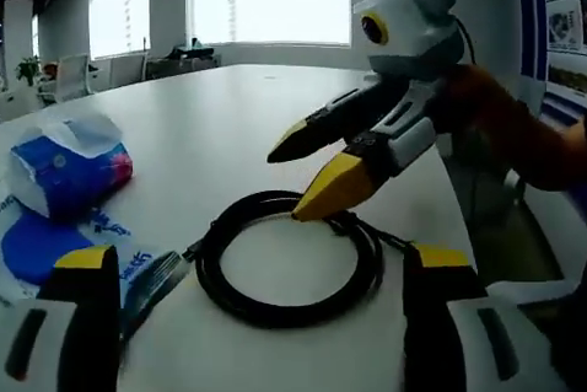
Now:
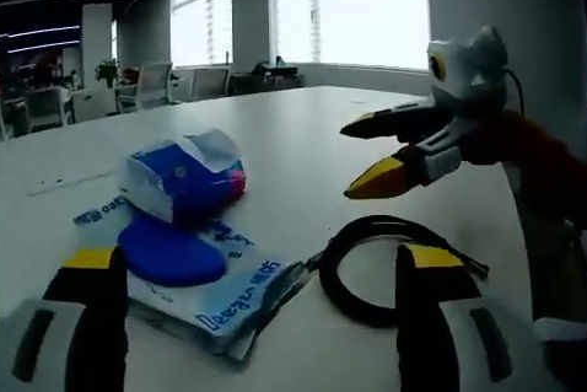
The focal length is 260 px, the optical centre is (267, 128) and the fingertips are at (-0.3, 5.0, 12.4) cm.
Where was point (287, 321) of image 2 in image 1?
[161, 323]
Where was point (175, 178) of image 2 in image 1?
[54, 169]
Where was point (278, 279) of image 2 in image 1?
[145, 273]
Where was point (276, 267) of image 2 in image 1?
[147, 259]
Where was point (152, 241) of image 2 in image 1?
[32, 238]
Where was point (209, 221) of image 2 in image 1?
[90, 212]
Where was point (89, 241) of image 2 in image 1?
out of view
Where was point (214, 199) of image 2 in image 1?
[96, 188]
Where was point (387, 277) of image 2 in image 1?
[285, 265]
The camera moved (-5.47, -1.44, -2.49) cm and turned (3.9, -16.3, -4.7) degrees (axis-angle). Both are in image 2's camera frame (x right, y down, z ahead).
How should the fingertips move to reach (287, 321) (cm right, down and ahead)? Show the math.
In image 1: (161, 323)
Lens distortion: too large to triangulate
Depth by eye ~ 14.7 cm
Right of the camera ~ 1.4 cm
Down from the camera ~ 13.7 cm
From the fingertips = (right, down, depth) - fingertips = (1.4, 13.7, 14.7) - (-0.3, 5.0, 12.4) = (1.7, 8.7, 2.3) cm
Between the fingers? no
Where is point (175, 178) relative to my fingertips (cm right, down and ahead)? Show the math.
In image 1: (54, 169)
Lens distortion: too large to triangulate
Depth by eye ~ 25.1 cm
Right of the camera ~ -9.4 cm
Down from the camera ~ 5.1 cm
From the fingertips = (right, down, depth) - fingertips = (-9.4, 5.1, 25.1) - (-0.3, 5.0, 12.4) = (-9.1, 0.1, 12.7) cm
Between the fingers? no
